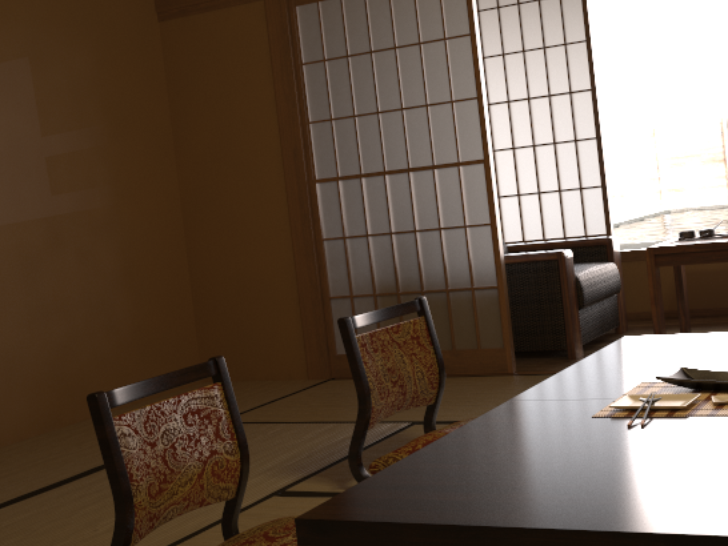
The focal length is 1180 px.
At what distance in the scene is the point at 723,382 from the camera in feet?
9.04

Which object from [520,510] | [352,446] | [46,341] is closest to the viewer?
[520,510]

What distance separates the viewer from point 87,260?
5692mm

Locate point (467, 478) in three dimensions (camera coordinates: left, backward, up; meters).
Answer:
(-0.20, -2.27, -0.39)

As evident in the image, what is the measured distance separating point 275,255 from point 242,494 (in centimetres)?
307

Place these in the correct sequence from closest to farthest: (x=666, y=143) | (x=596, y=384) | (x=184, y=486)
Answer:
(x=184, y=486) < (x=596, y=384) < (x=666, y=143)

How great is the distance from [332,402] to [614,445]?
9.79 ft

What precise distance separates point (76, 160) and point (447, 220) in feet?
13.2

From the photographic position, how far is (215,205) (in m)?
6.21

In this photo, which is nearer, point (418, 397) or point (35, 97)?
point (418, 397)

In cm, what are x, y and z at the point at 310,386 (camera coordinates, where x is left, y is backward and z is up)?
(26, -582, -56)

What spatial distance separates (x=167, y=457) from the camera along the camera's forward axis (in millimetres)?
2841

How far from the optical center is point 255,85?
6005 mm

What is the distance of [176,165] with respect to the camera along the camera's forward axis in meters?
6.31

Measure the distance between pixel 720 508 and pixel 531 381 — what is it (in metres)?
3.37

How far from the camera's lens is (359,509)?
2.15 meters

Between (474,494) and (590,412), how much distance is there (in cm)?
68

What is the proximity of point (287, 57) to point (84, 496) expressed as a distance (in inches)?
104

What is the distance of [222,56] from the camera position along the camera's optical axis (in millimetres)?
6085

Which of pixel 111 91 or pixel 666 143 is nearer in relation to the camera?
pixel 111 91

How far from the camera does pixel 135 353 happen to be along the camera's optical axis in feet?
19.5

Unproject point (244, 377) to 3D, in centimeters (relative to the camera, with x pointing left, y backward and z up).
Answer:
(63, -625, -55)

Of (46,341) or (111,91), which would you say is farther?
(111,91)
